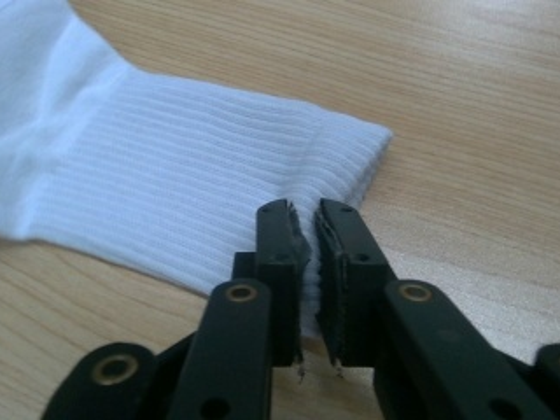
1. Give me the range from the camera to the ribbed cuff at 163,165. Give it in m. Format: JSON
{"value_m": 0.132}
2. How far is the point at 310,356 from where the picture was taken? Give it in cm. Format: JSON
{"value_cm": 9.3}
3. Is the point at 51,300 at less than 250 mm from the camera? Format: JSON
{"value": true}
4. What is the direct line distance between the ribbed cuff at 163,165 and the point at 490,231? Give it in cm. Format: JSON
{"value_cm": 10.8}
